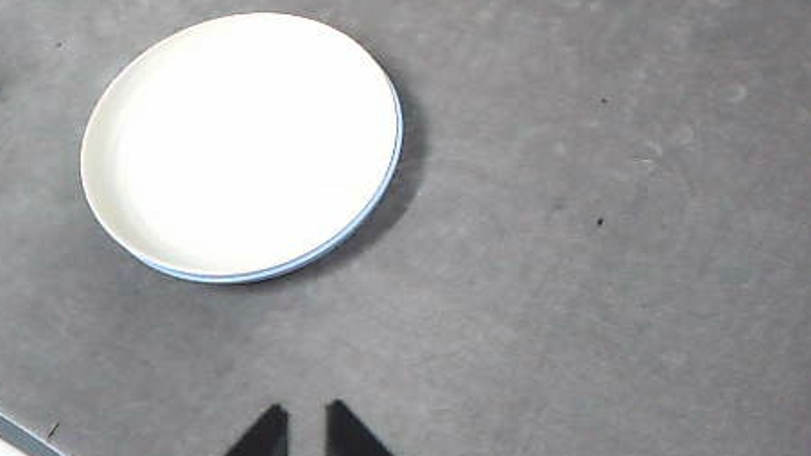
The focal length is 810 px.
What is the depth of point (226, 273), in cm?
46.7
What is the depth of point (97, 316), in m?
0.50
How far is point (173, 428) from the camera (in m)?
0.45
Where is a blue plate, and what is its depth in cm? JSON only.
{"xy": [384, 175], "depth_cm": 48.1}
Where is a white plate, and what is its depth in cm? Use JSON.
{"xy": [239, 140], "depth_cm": 53.5}
